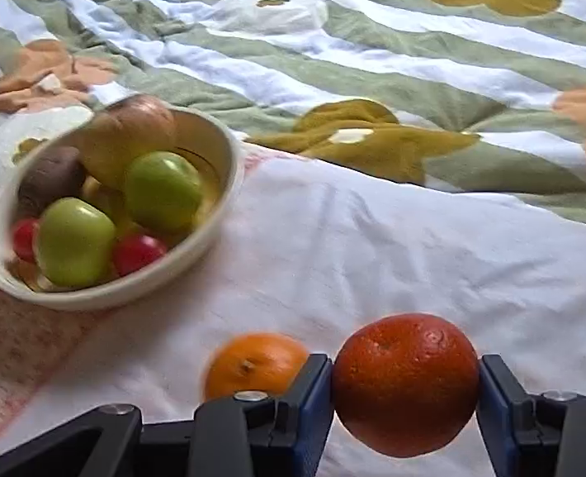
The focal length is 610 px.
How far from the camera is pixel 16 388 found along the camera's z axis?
344 millimetres

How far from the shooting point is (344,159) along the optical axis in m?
0.72

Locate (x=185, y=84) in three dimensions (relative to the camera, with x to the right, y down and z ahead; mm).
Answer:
(-177, -243, 960)

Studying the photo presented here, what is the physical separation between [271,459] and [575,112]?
0.78 m

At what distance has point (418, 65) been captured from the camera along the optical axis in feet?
2.89

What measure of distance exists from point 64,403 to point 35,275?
10.6 centimetres

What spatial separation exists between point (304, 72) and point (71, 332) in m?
0.66

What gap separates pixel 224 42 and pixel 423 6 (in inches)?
13.83

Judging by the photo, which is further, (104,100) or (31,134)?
(104,100)

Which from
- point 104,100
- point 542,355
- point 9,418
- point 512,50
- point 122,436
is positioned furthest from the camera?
point 104,100

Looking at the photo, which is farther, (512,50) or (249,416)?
(512,50)

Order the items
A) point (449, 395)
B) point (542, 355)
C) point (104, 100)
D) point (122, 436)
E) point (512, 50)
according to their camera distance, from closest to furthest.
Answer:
point (122, 436) < point (449, 395) < point (542, 355) < point (512, 50) < point (104, 100)

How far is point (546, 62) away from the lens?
2.739 feet

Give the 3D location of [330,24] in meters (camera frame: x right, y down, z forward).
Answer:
(0.056, -0.361, 0.999)

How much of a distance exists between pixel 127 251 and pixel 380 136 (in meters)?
0.44

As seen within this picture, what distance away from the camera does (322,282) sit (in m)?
0.36

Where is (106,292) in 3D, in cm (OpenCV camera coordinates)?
(-10.7, 3.0, 34.0)

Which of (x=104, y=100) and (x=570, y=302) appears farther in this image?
(x=104, y=100)

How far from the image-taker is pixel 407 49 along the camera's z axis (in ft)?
3.02

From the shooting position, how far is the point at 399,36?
945mm

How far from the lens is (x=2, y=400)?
0.34 meters

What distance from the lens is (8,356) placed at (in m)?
0.36

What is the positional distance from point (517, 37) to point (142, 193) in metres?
0.73
